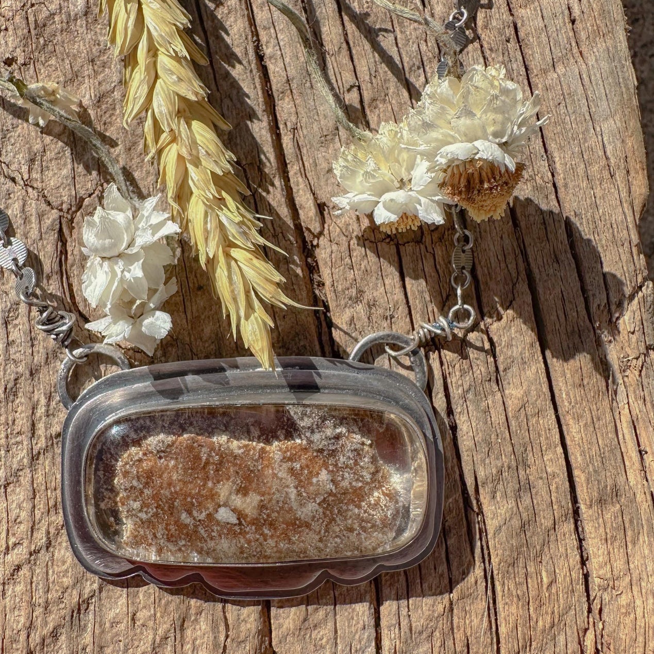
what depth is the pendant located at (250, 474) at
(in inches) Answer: 3.6in.
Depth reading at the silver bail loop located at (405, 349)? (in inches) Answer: I'd estimate 3.9in.
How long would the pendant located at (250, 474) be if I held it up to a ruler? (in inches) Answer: It's about 1.5in long.
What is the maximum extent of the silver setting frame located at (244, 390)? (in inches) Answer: Probably 1.5in.
